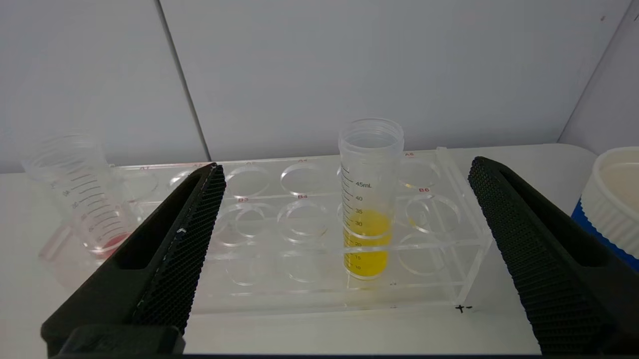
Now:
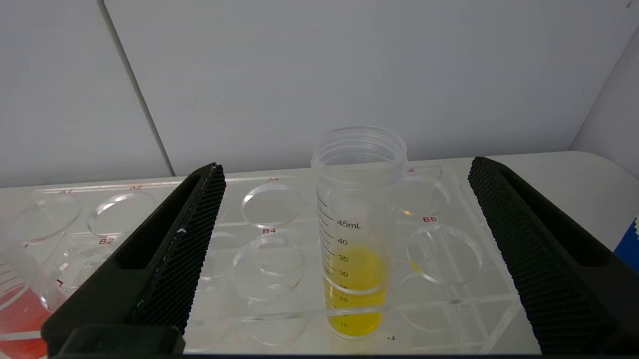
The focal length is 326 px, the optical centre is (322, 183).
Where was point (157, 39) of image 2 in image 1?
[204, 46]
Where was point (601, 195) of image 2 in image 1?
[578, 180]
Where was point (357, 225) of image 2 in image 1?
[369, 185]
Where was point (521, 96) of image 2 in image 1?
[512, 95]
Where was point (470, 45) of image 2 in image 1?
[466, 51]
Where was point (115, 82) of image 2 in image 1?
[168, 81]
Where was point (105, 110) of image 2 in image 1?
[158, 105]
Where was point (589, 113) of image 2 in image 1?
[574, 110]
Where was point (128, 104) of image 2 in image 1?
[177, 100]
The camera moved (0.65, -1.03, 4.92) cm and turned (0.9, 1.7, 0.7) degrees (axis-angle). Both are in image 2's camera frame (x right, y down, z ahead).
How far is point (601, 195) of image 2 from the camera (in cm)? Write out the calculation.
In image 1: (578, 180)
Lens distortion: small
Corrected for the turn = (578, 180) rotated by (-0.9, -1.7, -0.7) degrees = (563, 182)
Disparity in x = 563 - 601 = -38 px
Pixels from centre = 563 - 322 = 241 px
Depth = (focal length * move right - pixels from centre * move ahead) / disparity = (326 * 0.65 - 241 * 4.92) / (-38) = (211.9 - 1185.72) / (-38) = -973.82 / (-38) = 25.6 cm
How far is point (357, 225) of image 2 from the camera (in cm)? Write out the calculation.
In image 1: (369, 185)
Lens distortion: small
Corrected for the turn = (369, 185) rotated by (-0.9, -1.7, -0.7) degrees = (359, 190)
Disparity in y = 190 - 225 = -35 px
Pixels from centre = 190 - 183 = 7 px
Depth = (focal length * move down - pixels from centre * move ahead) / disparity = (326 * (-1.03) - 7 * 4.92) / (-35) = (-335.78 - 34.44) / (-35) = -370.22 / (-35) = 10.6 cm
